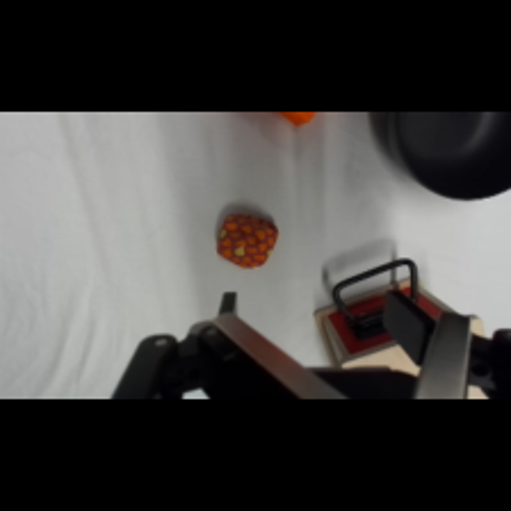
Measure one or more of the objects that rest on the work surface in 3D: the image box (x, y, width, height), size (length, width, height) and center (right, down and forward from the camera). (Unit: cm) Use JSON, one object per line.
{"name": "orange object", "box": [217, 214, 61, 55], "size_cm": [6.1, 5.6, 5.2], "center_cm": [-1.1, -2.1, 32.3]}

